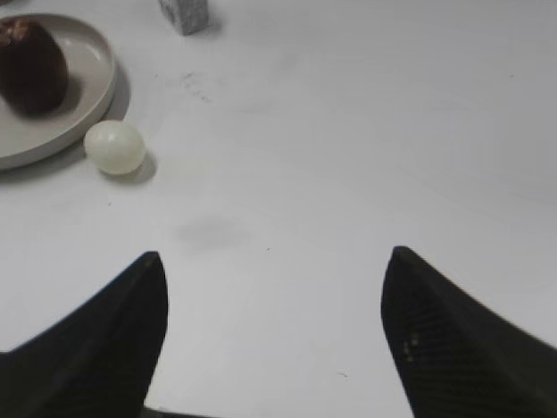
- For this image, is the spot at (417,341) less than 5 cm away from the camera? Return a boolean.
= false
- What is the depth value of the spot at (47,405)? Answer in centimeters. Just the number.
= 6.1
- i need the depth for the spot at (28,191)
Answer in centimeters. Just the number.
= 41.5
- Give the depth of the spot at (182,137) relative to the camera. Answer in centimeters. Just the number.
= 44.3
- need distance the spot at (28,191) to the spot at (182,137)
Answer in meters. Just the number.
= 0.151
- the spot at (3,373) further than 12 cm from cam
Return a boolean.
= false
